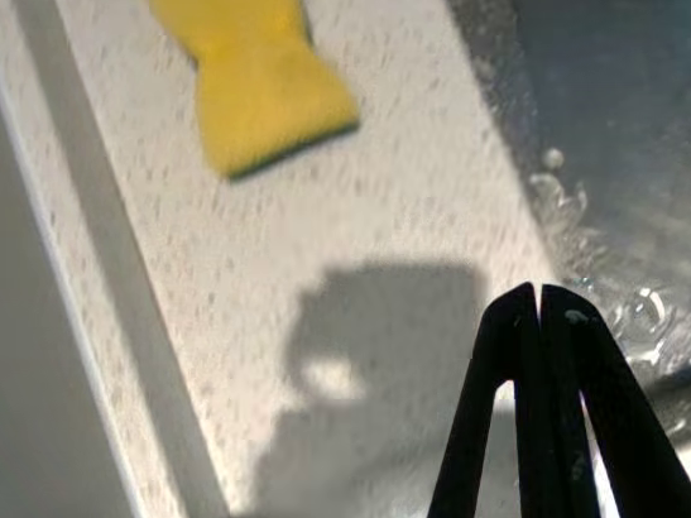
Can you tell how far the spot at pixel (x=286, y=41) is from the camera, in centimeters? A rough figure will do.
Close to 34 centimeters.
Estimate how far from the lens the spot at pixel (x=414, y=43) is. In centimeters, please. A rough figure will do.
About 34 centimeters.
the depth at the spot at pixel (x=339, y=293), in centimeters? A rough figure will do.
Roughly 33 centimeters from the viewpoint.
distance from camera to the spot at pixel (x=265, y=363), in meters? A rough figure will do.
The depth is 0.33 meters.
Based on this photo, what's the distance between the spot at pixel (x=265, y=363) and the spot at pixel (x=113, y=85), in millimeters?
It's about 136 millimeters.
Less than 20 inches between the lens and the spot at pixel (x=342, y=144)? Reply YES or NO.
YES
